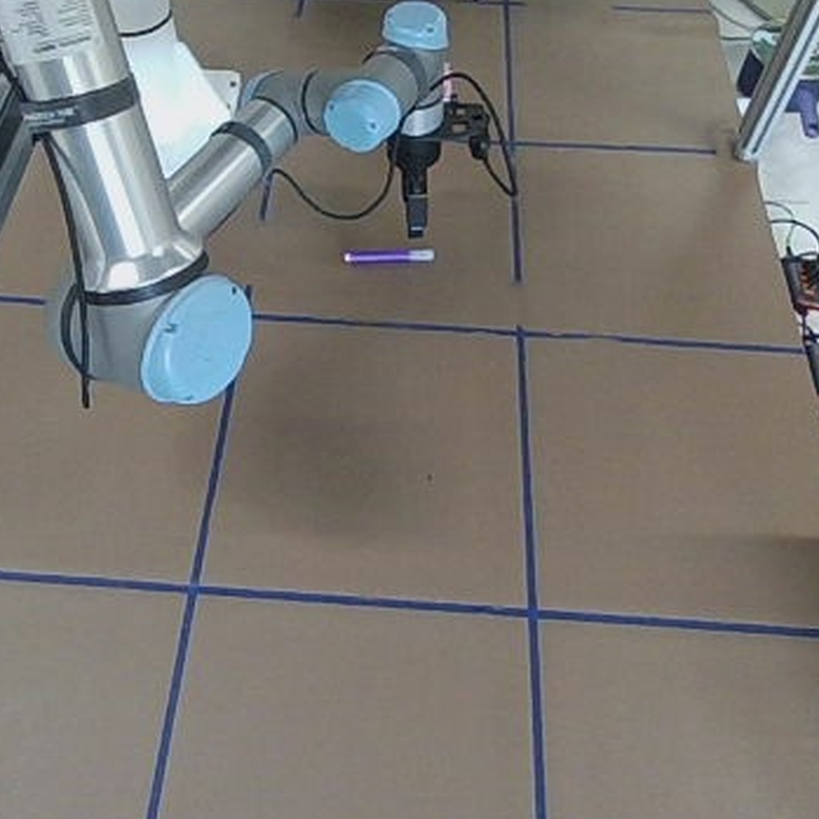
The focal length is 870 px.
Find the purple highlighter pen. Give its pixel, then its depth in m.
(425, 254), 1.315 m
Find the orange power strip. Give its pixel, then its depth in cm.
(808, 280), 137.9 cm
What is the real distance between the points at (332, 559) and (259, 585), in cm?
9.1
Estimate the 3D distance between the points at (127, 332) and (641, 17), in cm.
133.2
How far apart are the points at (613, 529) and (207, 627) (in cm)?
50.4
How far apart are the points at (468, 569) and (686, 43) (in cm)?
113.6
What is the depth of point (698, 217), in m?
1.370
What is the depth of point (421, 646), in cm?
98.5
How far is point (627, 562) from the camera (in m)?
1.044
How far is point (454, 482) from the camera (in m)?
1.104
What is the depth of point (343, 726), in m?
0.935
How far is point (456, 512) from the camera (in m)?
1.079
